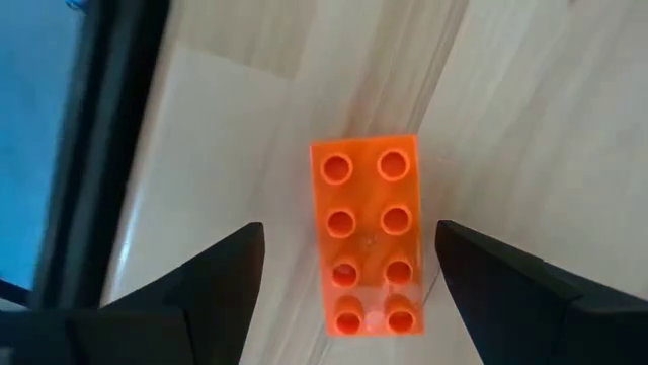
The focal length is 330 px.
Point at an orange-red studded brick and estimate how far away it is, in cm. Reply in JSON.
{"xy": [367, 235], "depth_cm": 9.7}
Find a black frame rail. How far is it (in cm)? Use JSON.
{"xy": [96, 152], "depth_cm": 12.2}
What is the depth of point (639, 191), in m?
0.109
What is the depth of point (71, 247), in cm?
12.9
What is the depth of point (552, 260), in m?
0.116
